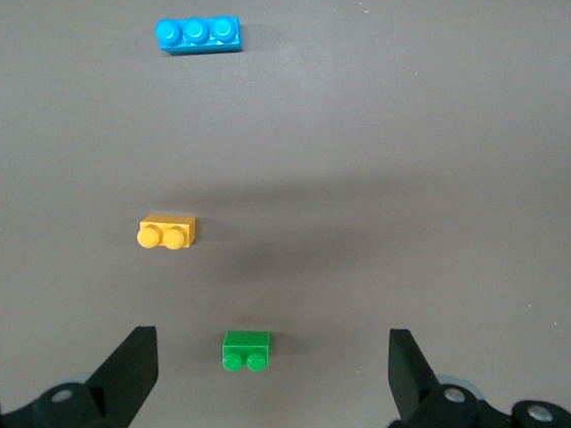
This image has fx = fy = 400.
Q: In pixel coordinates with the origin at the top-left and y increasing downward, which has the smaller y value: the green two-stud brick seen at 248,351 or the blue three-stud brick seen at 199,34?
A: the blue three-stud brick
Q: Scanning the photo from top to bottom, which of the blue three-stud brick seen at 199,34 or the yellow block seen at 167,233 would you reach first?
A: the blue three-stud brick
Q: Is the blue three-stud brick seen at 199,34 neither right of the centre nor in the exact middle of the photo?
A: yes
